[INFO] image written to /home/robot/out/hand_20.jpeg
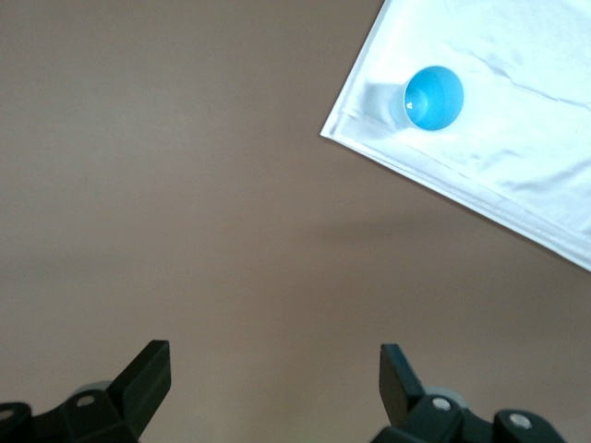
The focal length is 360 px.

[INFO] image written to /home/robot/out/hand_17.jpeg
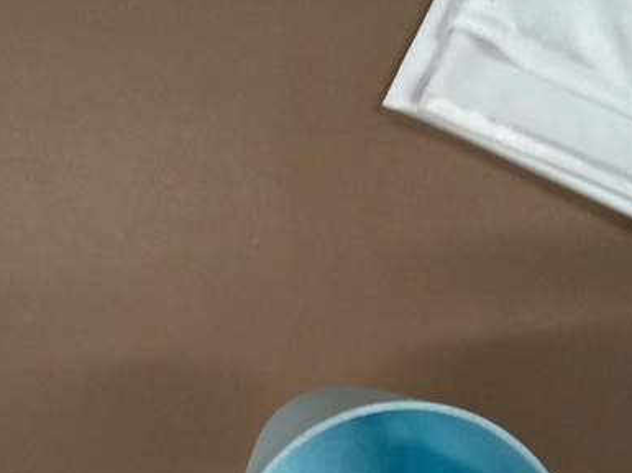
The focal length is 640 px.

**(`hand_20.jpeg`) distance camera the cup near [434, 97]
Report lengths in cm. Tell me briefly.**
About 48.3 cm from the camera.

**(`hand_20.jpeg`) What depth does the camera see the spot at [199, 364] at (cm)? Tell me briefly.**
I'd estimate 58.2 cm.

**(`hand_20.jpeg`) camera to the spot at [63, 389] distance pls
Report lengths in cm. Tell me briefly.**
It's 57.8 cm away.

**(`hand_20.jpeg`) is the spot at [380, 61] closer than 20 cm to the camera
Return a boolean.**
False

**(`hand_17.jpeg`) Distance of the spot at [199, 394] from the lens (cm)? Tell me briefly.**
About 32.5 cm.

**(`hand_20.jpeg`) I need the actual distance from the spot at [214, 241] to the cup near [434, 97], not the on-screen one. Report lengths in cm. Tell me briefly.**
Roughly 37.2 cm.

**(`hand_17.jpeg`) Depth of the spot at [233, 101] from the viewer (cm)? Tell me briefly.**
About 32.0 cm.

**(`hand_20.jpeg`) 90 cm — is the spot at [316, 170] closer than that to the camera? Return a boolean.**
True

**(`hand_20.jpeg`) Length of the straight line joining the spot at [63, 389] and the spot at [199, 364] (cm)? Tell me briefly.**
I get 22.6 cm.

